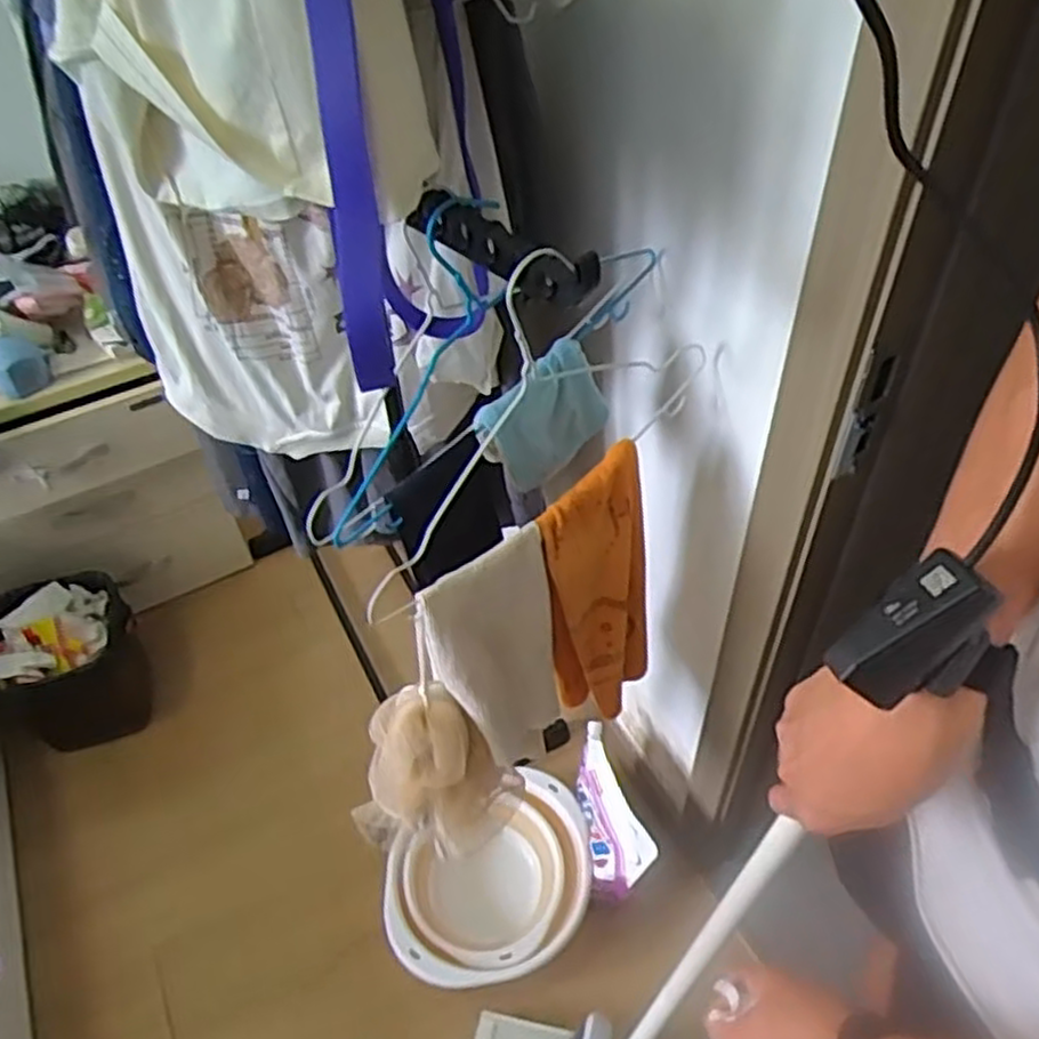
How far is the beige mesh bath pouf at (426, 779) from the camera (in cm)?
81.2
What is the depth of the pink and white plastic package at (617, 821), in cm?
123.2
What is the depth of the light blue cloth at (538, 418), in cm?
77.9
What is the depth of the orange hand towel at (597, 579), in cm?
87.5
